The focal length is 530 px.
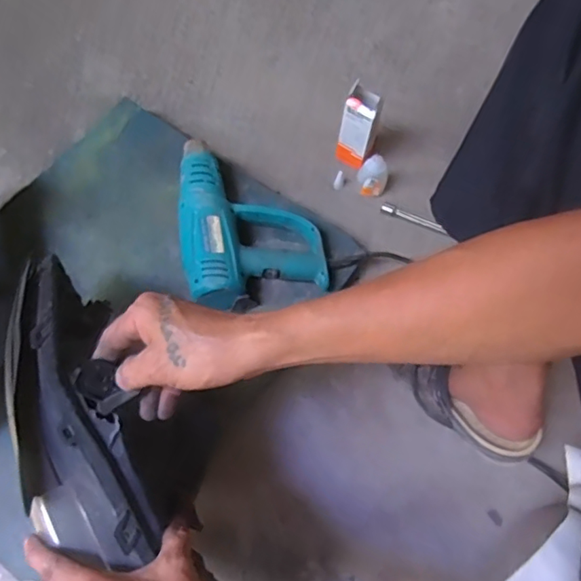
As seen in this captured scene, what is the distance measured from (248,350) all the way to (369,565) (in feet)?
1.425

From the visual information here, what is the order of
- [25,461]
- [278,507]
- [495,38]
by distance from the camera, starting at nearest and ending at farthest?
[25,461] < [278,507] < [495,38]

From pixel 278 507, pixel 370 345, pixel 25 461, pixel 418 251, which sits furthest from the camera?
pixel 418 251

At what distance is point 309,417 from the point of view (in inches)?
27.52

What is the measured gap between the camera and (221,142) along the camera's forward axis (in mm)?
861

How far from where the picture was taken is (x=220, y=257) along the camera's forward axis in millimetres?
671

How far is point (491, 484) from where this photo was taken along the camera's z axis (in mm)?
668

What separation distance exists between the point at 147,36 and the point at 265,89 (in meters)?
0.218

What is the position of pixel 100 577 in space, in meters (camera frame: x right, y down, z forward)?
(-0.132, 0.200, 0.356)

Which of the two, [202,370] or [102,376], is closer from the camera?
[202,370]

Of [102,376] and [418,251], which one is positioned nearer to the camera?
[102,376]

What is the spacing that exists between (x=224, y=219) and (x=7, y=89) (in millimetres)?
474

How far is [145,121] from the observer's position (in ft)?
2.658

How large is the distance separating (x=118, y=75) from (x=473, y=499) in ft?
2.734

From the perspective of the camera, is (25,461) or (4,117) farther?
(4,117)

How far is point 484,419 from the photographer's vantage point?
2.066ft

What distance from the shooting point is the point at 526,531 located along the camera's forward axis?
64.2cm

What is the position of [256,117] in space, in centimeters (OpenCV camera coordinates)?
(-5.5, -27.2, 87.3)

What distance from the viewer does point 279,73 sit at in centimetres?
92.0

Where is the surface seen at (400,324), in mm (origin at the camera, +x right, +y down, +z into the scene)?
(70, 23, 342)

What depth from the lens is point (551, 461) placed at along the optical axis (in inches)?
27.09

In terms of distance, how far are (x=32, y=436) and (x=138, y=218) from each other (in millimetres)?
419

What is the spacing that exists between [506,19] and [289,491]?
864 millimetres
